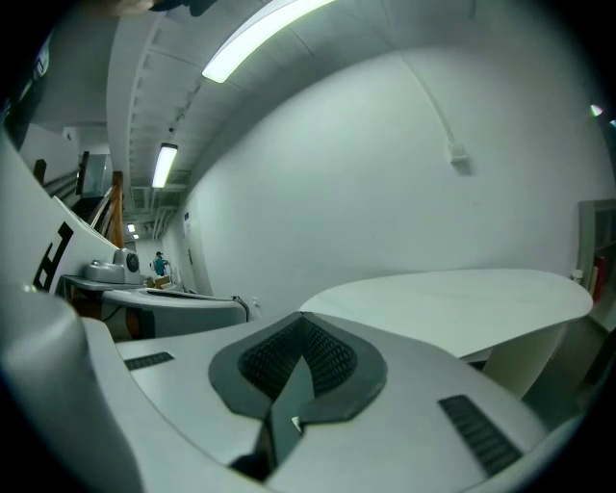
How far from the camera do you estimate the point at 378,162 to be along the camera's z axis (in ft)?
2.198

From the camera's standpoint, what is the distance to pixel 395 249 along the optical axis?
703 millimetres

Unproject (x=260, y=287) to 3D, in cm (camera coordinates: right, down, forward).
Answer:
(-46.4, 42.1, 134.3)

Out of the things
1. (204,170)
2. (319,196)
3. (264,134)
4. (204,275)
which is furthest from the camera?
(204,275)

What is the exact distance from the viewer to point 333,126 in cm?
75.0

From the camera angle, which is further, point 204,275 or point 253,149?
point 204,275

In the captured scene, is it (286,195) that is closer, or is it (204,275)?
(286,195)

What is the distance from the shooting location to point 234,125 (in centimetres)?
122.9

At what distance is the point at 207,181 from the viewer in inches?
64.87

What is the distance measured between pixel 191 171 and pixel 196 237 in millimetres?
1169

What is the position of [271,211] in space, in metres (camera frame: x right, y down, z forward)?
(-0.284, -0.256, 1.104)

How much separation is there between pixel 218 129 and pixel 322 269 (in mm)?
2025

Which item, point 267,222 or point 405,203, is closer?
point 405,203

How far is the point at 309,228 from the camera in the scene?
95.5 centimetres

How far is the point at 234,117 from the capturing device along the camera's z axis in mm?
1218

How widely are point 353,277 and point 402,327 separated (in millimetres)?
510

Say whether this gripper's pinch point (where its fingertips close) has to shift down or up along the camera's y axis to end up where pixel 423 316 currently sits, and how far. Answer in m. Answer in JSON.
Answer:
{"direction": "down", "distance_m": 0.169}

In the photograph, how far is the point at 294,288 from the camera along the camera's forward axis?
111.1 cm

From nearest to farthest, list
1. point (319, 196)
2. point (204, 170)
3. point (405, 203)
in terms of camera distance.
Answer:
point (405, 203)
point (319, 196)
point (204, 170)

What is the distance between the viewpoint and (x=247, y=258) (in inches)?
54.04

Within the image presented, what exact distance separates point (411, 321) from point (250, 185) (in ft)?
4.573

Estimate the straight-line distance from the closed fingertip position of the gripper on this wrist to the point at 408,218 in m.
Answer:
0.766

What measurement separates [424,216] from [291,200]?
0.818m

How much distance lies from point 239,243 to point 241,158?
0.845m

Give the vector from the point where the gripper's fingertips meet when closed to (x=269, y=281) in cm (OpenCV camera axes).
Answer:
(-33.3, 28.1, 114.0)

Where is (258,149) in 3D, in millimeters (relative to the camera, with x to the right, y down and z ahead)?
(-427, -810, 1087)

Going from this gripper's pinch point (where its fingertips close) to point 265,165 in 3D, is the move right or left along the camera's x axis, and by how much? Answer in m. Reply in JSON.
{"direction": "left", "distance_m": 0.342}
